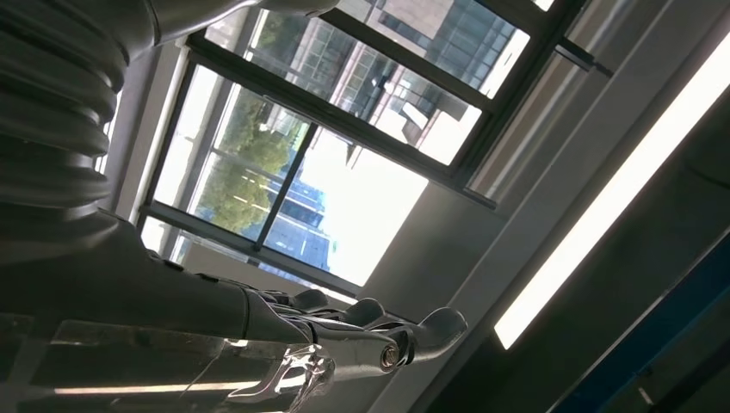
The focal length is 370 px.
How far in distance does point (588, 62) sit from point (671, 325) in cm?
232.0

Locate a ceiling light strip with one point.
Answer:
[620, 181]

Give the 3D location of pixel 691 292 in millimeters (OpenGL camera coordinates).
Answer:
(1053, -263, -1186)

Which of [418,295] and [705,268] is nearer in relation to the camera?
[705,268]

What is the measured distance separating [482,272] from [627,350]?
2056 mm

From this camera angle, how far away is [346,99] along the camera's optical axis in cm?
299.6

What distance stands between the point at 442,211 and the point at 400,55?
1363 mm

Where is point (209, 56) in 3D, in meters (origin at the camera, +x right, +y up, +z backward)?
(-1.198, 1.188, -2.830)

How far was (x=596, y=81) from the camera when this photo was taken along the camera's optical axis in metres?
2.888

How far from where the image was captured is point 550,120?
119.40 inches

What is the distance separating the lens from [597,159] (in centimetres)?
285.8

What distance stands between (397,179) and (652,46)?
6.694ft

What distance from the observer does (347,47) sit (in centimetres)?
283.7

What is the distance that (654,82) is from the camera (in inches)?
102.99

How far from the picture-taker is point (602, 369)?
1296mm

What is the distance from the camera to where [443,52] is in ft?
9.238

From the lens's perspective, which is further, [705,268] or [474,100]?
[474,100]

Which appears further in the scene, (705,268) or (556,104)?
(556,104)
